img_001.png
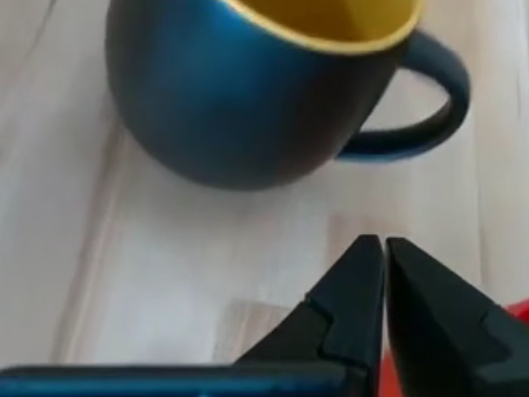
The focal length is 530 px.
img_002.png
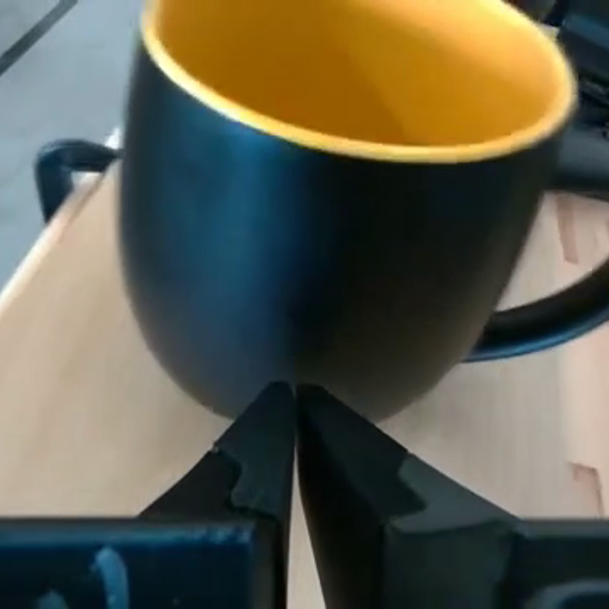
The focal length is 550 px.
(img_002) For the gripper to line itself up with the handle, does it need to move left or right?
Right.

